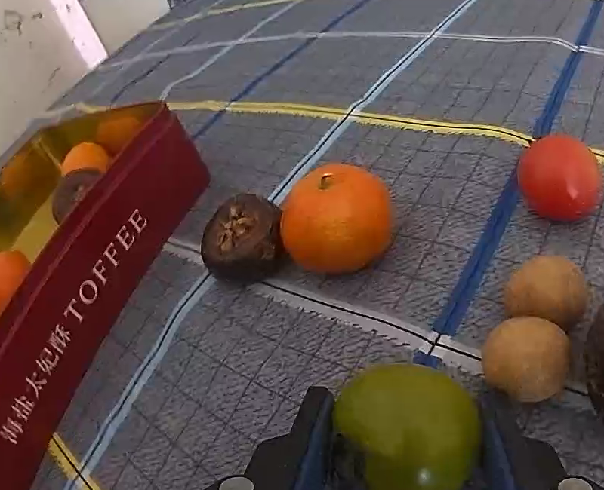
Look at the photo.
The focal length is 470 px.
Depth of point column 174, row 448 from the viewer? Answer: 14.8 cm
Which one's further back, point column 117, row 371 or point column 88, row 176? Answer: point column 88, row 176
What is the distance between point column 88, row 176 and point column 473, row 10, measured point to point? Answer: 29.3 cm
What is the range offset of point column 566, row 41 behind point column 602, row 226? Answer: 9.6 cm
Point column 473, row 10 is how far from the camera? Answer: 30.8 cm
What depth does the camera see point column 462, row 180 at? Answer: 18.3 cm
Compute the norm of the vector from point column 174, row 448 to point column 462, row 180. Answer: 15.3 cm
